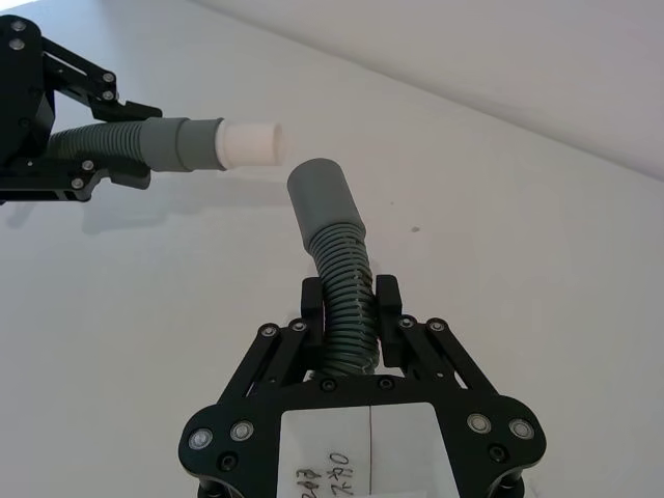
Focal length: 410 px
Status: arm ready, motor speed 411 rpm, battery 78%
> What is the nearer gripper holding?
a grey ribbed hose
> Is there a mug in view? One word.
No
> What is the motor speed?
411 rpm
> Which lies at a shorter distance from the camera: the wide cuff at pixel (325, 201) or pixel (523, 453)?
pixel (523, 453)
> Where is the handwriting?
The handwriting is on the white panel of the nearer gripper.
